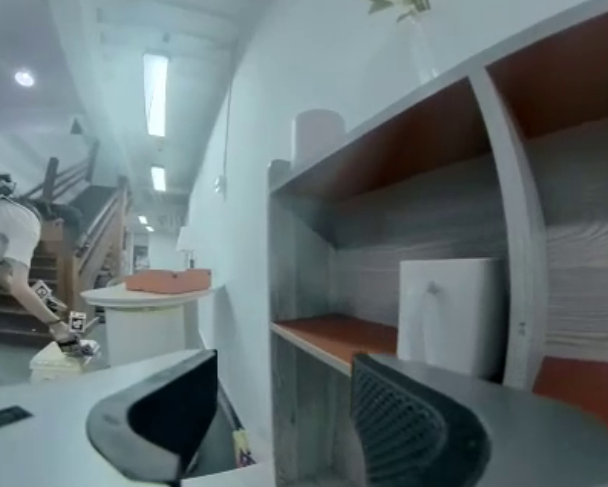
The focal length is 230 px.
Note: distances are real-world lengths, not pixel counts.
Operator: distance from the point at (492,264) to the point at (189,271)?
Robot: 90.9 cm.
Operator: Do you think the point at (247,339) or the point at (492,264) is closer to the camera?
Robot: The point at (492,264).
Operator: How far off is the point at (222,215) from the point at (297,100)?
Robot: 100.5 cm.
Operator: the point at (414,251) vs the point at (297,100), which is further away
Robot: The point at (297,100).
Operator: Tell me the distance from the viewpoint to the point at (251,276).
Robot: 89.0 cm.
